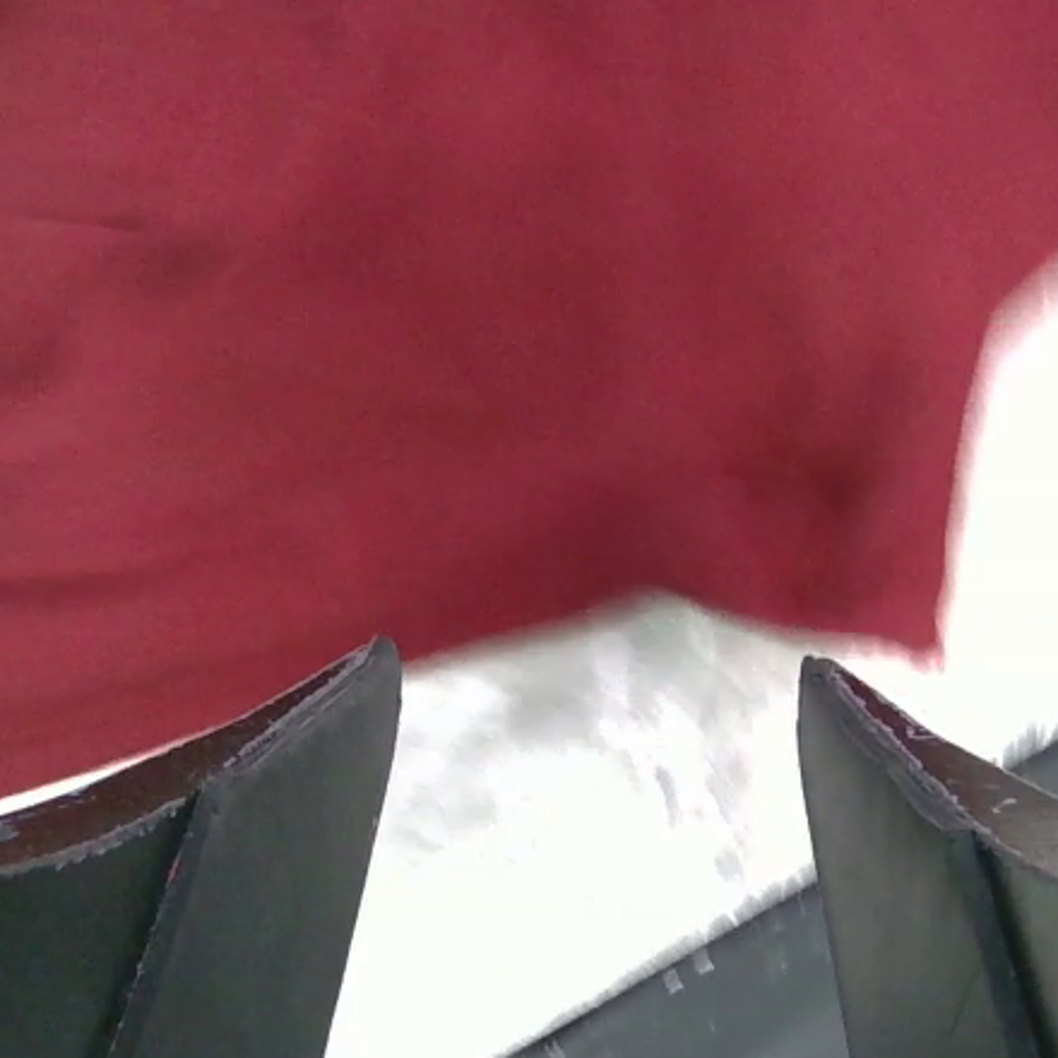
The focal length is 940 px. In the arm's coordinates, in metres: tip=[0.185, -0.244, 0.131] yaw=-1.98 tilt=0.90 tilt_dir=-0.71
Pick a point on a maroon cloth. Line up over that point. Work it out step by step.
Maroon cloth: at (318, 313)
Spot straight below the gripper: (466, 611)
Error right in the picture ≈ -0.039 m
Error up in the picture ≈ 0.077 m
Picture right, in the arm's axes = (cos(yaw), sin(yaw)) = (cos(-1.98), sin(-1.98)) = (-0.398, -0.917)
Picture up, in the arm's axes = (-sin(yaw), cos(yaw)) = (0.917, -0.398)
Move = error right × picture right + error up × picture up = -0.039 × (-0.398, -0.917) + 0.077 × (0.917, -0.398) = (0.086, 0.005) m
Goal = tip + move = (0.185, -0.244) + (0.086, 0.005) = (0.271, -0.239) m
Length of the move = √(0.086² + 0.005²) = 0.086 m
Lined up before the move (within 0.02 m)? 0.086 ≥ 0.02, so no
